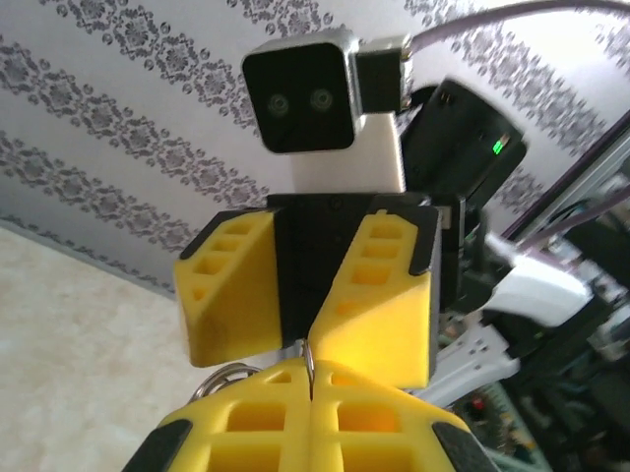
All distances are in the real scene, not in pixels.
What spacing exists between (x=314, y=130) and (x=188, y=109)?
486 millimetres

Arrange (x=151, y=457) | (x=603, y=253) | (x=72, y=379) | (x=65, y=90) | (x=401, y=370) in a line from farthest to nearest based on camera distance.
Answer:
(x=603, y=253), (x=65, y=90), (x=72, y=379), (x=401, y=370), (x=151, y=457)

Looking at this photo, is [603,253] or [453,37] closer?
[453,37]

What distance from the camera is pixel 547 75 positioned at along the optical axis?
0.60 m

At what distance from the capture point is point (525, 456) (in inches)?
31.39

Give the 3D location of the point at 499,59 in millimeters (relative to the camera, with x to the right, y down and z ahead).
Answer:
(291, -274, 583)

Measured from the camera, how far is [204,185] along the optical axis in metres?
0.65

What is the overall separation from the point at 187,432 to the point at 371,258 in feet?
0.24

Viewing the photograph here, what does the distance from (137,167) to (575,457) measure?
3.42 metres

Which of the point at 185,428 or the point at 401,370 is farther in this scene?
the point at 401,370

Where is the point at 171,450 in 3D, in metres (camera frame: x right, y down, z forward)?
(-0.020, 0.031, 0.057)

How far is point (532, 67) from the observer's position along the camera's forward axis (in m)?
0.59

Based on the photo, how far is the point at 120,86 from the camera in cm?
55.9

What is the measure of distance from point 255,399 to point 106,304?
1.931ft

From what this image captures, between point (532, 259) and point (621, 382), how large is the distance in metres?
3.03

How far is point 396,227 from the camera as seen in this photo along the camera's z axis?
13.0cm

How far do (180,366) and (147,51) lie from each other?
0.46 metres

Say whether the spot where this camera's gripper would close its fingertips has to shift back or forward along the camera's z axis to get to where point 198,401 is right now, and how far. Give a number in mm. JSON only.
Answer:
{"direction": "back", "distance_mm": 22}

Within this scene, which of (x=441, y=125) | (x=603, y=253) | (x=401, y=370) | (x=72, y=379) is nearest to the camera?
(x=401, y=370)

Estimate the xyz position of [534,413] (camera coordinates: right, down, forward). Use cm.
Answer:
(188.2, 145.5, 319.4)

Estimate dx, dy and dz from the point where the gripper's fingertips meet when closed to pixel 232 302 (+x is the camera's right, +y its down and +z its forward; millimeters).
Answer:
(-25, -14, 30)

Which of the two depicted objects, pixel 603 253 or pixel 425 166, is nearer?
pixel 425 166

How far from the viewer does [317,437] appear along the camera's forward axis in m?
0.06

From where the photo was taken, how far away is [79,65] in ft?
1.77

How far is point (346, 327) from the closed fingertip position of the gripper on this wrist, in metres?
0.01

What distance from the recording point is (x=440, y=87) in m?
0.22

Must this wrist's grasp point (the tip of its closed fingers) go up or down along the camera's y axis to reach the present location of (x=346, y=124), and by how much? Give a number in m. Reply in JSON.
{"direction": "up", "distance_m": 0.080}
